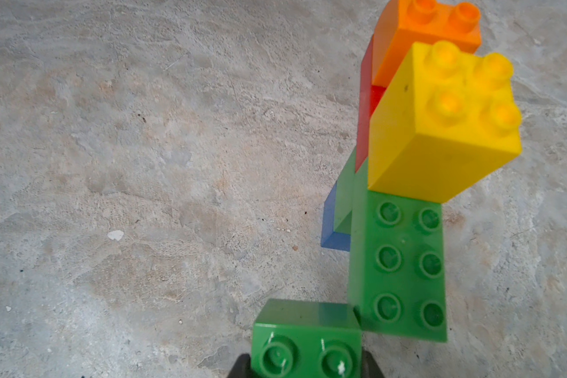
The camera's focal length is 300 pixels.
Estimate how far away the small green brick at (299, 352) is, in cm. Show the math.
Actual size: about 3.2 cm
Edge pixels: (251, 349), (360, 357)
Size in pixels = sqrt((360 - 251)^2 + (357 - 349)^2) = 109 px
Depth = focal length * actual size / size in pixels = 300 * 3.2 / 109 = 8.8 cm
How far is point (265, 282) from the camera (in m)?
0.20
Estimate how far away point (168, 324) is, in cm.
18.3
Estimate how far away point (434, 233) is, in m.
0.11
